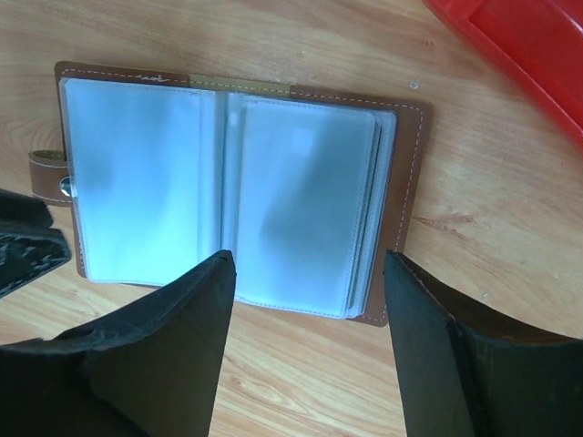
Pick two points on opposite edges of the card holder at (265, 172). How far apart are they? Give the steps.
Actual size ≈ 17.3 cm
Edge pixels: (29, 156), (405, 215)
Size in the image = sqrt((405 - 29)^2 + (215 - 156)^2) = 381 px
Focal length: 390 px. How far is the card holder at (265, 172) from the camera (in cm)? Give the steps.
Distance from the camera = focal length * actual size / size in the image = 390 * 17.3 / 381 = 17.7 cm
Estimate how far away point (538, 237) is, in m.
0.17
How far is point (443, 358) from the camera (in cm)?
8.1
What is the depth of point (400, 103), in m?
0.16
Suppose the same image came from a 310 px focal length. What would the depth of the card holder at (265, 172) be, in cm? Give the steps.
Distance from the camera = focal length * actual size / size in the image = 310 * 17.3 / 381 = 14.1 cm
